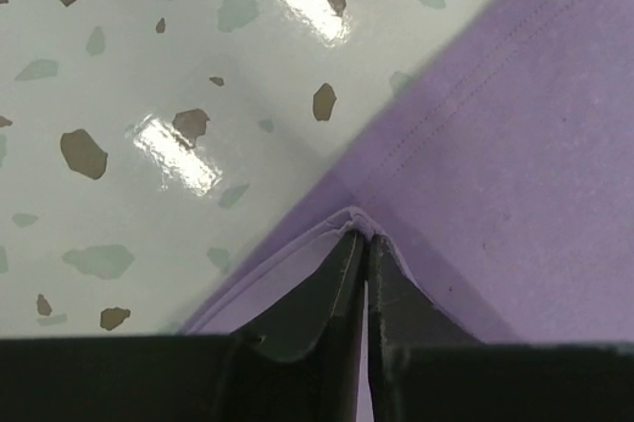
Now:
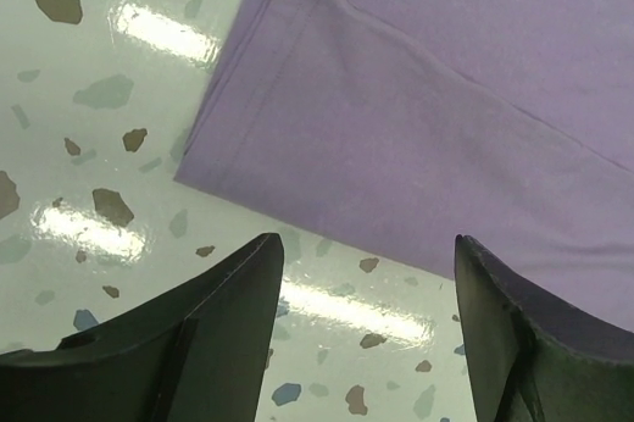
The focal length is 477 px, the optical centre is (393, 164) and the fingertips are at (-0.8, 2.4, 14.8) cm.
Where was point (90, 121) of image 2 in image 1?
[73, 286]
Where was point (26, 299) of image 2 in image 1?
out of view
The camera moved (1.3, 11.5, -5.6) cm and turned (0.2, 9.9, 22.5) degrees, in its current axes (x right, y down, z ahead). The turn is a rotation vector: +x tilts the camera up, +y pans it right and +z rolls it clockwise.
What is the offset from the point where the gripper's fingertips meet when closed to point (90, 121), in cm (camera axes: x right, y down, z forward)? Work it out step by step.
Match in image 1: (73, 286)
Lens distortion: small
With the camera's turn undone = (73, 286) rotated by (-0.2, -9.9, -22.5) degrees = (25, 450)
Parallax in y = 450 - 121 = 329 px
Pixels from centre = 450 - 164 = 286 px
Depth = (focal length · move down - pixels from centre · move ahead) / parallax = (477 · 11.5 - 286 · (-5.6)) / 329 = (5485.5 - (-1601.6)) / 329 = 7087.1 / 329 = 21.5 cm
Right of the camera ≈ -13.8 cm
Down from the camera ≈ -2.0 cm
Offset = (right, down, depth) - fingertips = (-13.8, -2.0, 21.5) - (-0.8, 2.4, 14.8) = (-13.0, -4.4, 6.7) cm
Between the fingers? no
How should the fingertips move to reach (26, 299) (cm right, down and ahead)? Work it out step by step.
Match in image 1: out of view, so can't triangulate
Estimated depth ≈ 21.1 cm
Right of the camera ≈ -16.5 cm
Down from the camera ≈ 6.0 cm
Offset = (right, down, depth) - fingertips = (-16.5, 6.0, 21.1) - (-0.8, 2.4, 14.8) = (-15.7, 3.6, 6.3) cm
Between the fingers? no
